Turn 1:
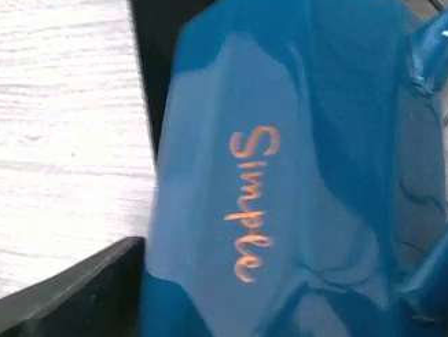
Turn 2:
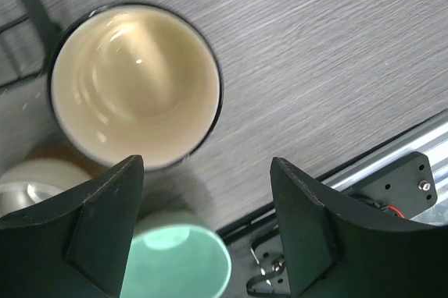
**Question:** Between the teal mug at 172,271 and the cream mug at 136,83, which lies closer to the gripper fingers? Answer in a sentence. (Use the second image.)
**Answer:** Go with the cream mug.

